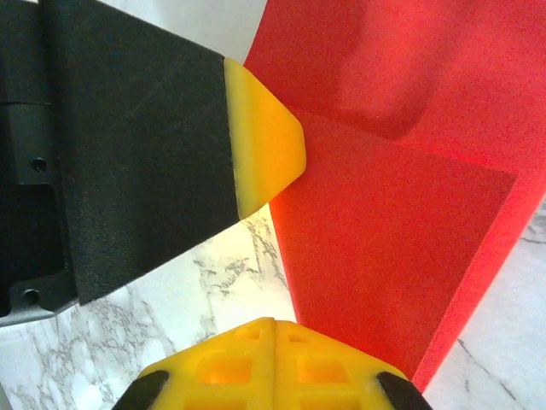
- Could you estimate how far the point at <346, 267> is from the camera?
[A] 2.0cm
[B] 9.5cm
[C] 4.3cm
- [B]
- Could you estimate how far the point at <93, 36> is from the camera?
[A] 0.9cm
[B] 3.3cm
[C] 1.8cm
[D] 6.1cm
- [D]
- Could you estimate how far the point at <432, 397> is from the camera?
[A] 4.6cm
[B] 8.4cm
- [B]
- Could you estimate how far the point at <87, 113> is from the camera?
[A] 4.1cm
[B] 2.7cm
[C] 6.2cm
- [C]
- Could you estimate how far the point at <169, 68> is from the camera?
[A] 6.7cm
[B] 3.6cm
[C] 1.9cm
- [A]
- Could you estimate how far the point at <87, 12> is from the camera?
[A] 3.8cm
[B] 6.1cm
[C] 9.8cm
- [B]
